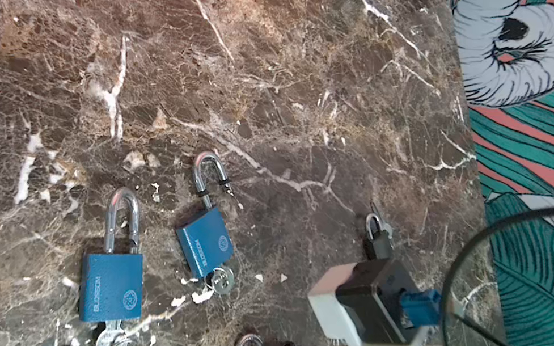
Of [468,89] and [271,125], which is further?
[468,89]

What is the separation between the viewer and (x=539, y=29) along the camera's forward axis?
29.69 inches

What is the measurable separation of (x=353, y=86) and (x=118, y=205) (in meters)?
0.334

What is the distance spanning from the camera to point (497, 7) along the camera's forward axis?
2.598 feet

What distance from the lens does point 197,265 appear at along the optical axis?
0.845ft

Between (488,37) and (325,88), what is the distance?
0.499 metres

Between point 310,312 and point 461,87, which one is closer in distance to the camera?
point 310,312

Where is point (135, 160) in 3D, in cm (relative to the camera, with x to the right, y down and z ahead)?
(-9.5, -0.7, 24.3)

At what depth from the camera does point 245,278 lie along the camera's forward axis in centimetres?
30.6

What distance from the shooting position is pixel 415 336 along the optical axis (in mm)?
231

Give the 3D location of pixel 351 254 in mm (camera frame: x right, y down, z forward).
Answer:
(65, 74, 420)

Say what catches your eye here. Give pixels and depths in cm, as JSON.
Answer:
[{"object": "silver key", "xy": [116, 345], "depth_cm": 21.2}]

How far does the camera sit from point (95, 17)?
230mm

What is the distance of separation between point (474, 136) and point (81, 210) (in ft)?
2.432

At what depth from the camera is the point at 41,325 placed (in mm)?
185

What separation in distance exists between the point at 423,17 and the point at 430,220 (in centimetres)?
29.4

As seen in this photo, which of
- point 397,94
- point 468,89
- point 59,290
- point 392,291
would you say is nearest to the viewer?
point 59,290

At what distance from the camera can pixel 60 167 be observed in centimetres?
20.2
